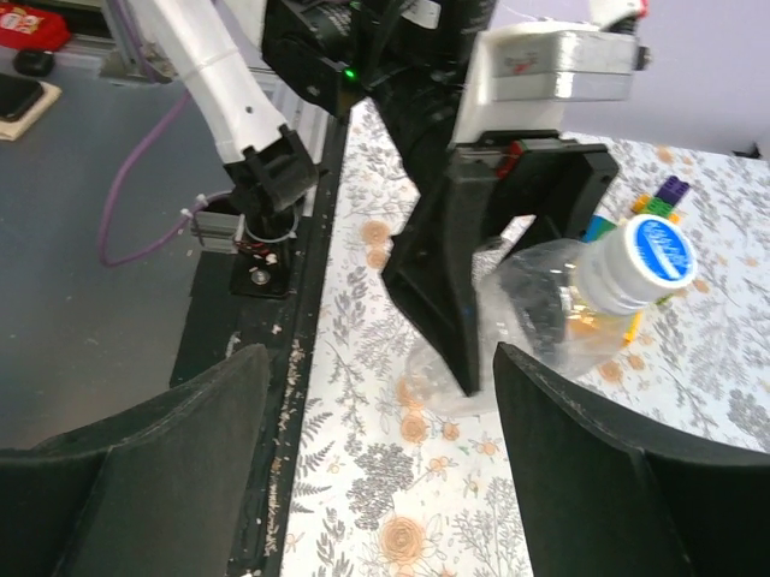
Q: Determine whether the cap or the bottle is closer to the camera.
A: The cap
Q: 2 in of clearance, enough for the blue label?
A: Yes
